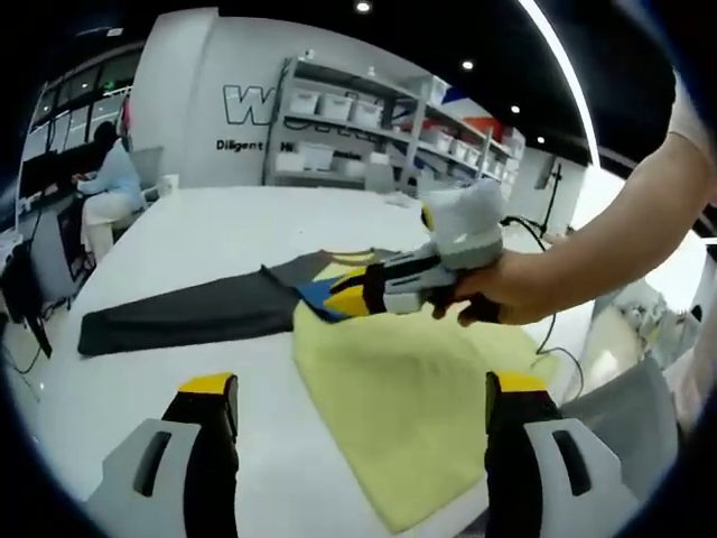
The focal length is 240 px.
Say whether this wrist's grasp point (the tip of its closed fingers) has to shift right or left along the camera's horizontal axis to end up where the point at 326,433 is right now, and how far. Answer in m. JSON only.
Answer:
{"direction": "left", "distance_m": 0.029}

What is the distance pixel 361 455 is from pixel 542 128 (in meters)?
6.23

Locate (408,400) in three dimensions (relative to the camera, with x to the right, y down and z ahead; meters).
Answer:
(0.045, 0.133, 0.211)

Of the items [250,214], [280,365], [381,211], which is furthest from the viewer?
[381,211]

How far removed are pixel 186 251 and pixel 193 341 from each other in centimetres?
24.3

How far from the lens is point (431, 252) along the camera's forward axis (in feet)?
0.82

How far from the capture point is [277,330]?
26.4cm

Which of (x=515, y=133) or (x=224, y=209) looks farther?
(x=515, y=133)

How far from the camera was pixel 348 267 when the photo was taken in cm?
43.6

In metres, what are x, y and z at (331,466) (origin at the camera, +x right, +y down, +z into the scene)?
(-0.025, 0.156, 0.138)

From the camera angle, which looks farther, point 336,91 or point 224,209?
point 336,91

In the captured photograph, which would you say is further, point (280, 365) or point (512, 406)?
point (280, 365)

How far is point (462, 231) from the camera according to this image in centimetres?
18.6

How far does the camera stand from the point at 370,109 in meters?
1.99

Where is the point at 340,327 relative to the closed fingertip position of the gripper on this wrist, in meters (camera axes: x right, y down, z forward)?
(-0.026, 0.023, 0.166)

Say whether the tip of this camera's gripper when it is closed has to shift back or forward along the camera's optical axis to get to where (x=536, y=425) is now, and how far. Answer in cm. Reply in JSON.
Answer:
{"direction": "back", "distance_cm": 7.2}

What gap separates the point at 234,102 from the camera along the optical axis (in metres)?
1.76

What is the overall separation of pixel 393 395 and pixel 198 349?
0.699 ft

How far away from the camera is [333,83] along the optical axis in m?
2.10

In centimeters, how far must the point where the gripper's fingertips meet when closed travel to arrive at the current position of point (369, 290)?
11.5

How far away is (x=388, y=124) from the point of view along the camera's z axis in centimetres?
276.5

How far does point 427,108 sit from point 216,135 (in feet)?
8.12

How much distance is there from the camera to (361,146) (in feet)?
9.13

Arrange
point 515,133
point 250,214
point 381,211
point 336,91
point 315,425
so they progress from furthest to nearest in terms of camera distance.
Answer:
1. point 515,133
2. point 336,91
3. point 381,211
4. point 250,214
5. point 315,425

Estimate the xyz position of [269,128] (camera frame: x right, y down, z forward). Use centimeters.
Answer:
(-102.2, -152.8, 212.5)

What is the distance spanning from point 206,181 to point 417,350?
8.693 feet

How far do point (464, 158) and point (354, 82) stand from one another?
1.91 metres
